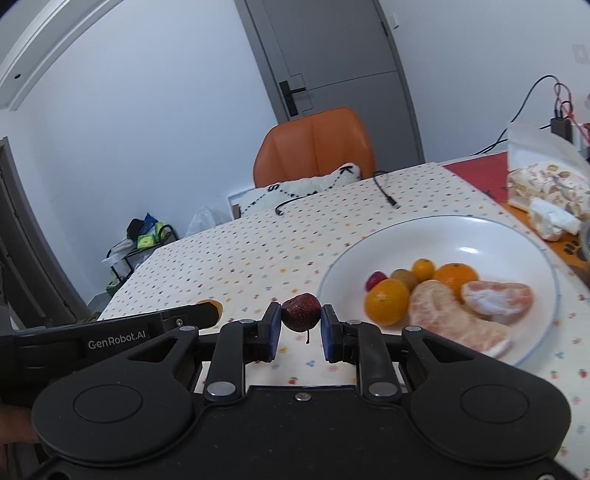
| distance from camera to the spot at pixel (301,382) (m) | 0.2 |
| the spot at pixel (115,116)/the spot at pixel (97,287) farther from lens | spot at pixel (97,287) |
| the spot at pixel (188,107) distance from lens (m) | 1.5 |
